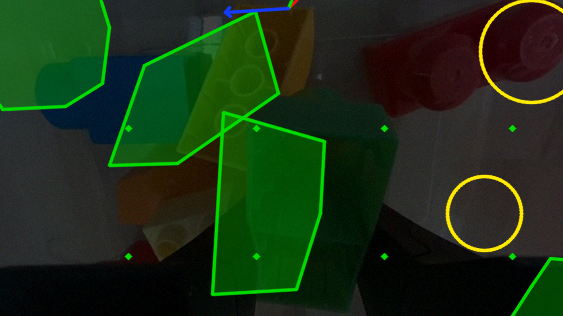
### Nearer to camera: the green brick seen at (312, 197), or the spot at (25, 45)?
the green brick seen at (312, 197)

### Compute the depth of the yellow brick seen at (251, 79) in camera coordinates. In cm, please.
10.0 centimetres

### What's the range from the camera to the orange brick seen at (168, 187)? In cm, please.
11.2 centimetres

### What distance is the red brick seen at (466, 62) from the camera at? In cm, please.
9.5 centimetres

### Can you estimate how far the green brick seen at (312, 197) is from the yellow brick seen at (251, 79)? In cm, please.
4.8 centimetres

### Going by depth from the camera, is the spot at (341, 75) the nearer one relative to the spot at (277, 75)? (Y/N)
N

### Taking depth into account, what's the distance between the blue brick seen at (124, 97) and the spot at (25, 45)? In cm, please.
6.7 centimetres

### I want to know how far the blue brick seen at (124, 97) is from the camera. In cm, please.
10.1 centimetres

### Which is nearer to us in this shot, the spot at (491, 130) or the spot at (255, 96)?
the spot at (255, 96)

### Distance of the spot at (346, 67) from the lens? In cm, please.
13.4 centimetres

